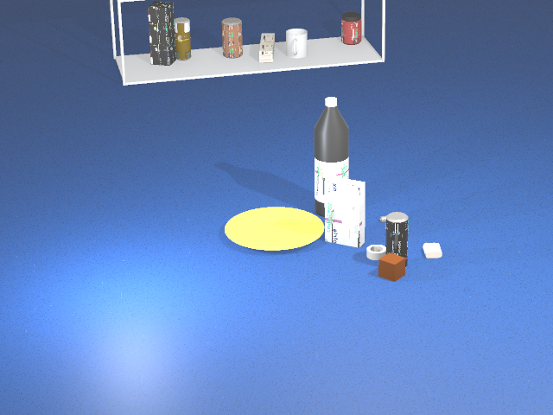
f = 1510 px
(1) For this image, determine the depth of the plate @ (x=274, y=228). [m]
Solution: about 3.85 meters
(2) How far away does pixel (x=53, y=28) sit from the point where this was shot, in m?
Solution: about 5.38 meters
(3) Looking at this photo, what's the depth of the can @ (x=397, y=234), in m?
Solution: about 3.60 meters
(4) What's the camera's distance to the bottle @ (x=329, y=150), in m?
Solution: about 3.84 meters
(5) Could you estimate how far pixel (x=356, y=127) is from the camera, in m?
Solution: about 4.47 meters
